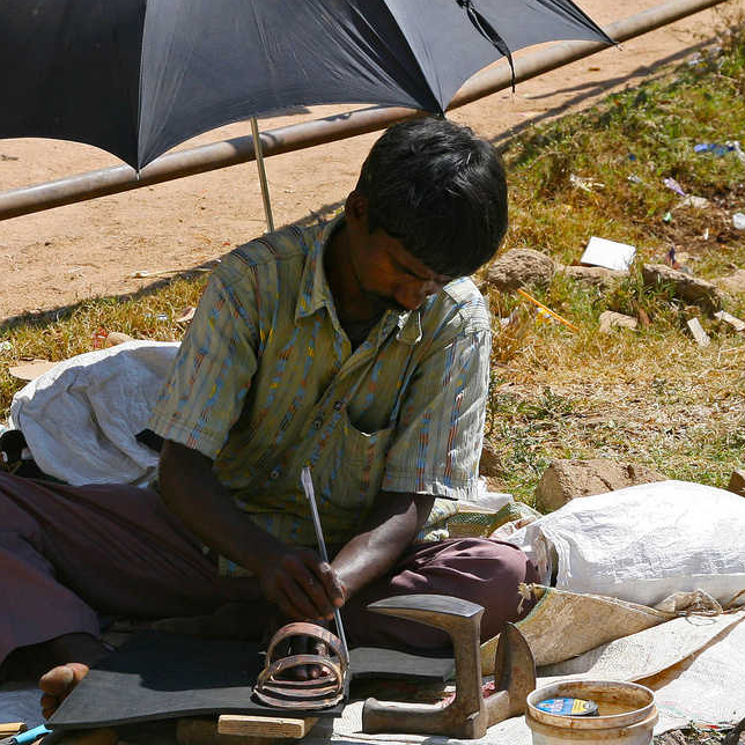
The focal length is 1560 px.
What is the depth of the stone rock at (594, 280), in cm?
522.3
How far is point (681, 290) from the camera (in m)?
5.129
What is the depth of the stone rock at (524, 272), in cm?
507.4
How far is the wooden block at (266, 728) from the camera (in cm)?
276.6
